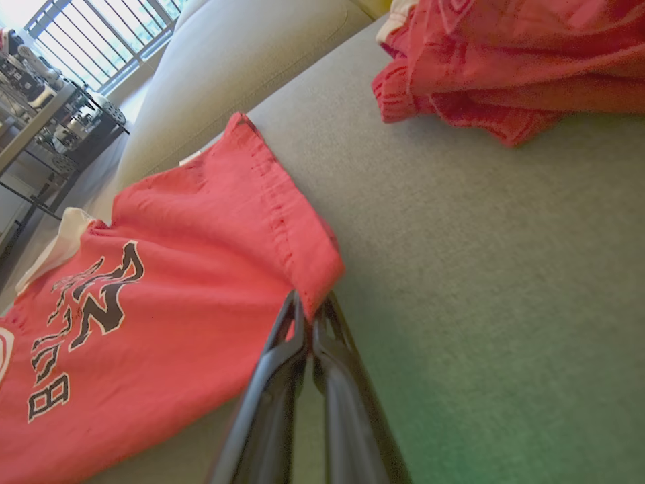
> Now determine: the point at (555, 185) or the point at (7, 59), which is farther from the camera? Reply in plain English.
Depth comparison of the point at (555, 185) and the point at (7, 59): the farther is the point at (7, 59).
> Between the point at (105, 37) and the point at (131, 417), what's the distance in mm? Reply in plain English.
Taking depth into account, the point at (105, 37) and the point at (131, 417) are 3662 mm apart.
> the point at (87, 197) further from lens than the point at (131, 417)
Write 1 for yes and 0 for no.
1
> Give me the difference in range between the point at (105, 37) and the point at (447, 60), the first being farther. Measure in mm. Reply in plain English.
How much farther the point at (105, 37) is than the point at (447, 60) from the camera: 2609 mm.
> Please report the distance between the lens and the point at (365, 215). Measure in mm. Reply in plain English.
From the look of it, the point at (365, 215) is 175 mm from the camera.
